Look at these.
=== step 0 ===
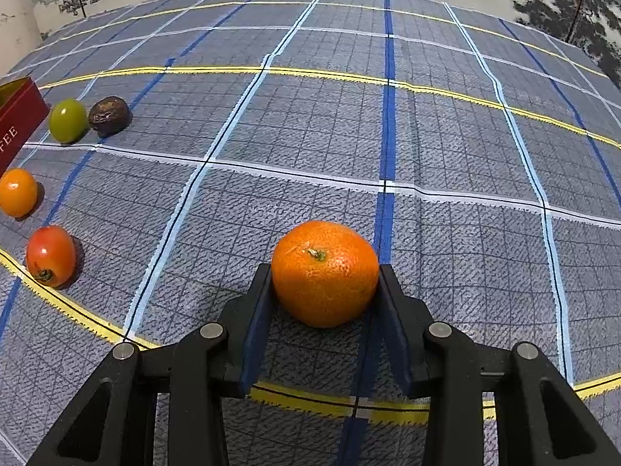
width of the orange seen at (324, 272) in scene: 0.037 m
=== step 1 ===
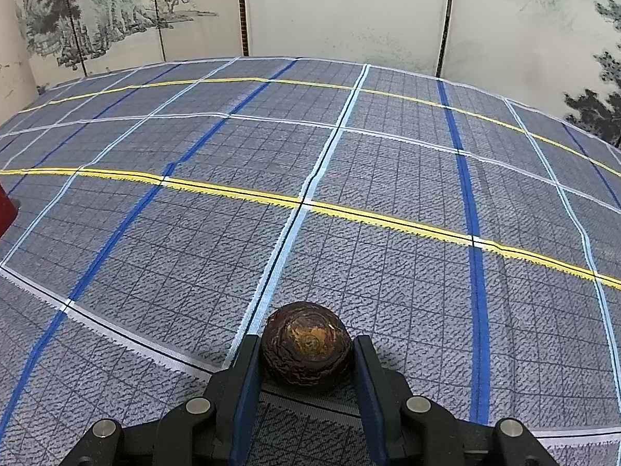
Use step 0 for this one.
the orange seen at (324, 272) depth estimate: 0.098 m
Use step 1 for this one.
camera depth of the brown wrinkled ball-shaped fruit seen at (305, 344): 0.108 m
